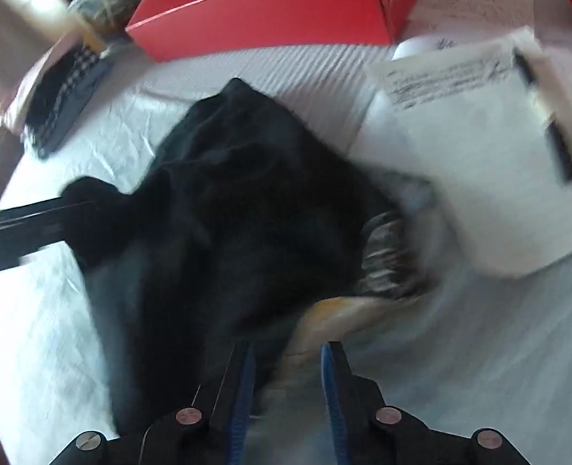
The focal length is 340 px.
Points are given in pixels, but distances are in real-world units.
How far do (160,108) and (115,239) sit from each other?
19.7cm

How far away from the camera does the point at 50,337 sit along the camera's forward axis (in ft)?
0.891

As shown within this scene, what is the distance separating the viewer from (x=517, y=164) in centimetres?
15.1

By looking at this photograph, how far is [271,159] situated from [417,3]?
0.740ft

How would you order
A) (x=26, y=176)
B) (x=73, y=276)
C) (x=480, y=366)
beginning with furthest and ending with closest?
(x=26, y=176) > (x=73, y=276) > (x=480, y=366)

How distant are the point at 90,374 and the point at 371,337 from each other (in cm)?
22.4

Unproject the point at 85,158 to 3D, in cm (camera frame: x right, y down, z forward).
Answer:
(-27.8, -10.8, 40.0)

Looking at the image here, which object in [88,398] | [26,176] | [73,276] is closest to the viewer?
[88,398]

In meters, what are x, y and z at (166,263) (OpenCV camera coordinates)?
(-0.075, 0.019, 0.199)

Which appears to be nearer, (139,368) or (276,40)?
(139,368)

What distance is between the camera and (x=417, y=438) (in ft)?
0.200

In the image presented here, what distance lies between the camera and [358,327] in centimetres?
15.0

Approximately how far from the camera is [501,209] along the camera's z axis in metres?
0.146

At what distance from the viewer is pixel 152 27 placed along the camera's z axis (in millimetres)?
355

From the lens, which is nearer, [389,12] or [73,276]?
[389,12]

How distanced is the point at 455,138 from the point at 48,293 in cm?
40.9

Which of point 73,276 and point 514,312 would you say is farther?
point 73,276

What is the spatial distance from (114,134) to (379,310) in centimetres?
39.4

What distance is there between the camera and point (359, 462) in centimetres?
5.9

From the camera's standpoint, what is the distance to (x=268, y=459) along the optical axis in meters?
0.141

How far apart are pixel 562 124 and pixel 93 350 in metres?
0.380

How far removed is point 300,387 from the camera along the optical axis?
0.504ft

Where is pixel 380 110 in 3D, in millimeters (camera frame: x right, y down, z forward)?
(63, -83, 208)
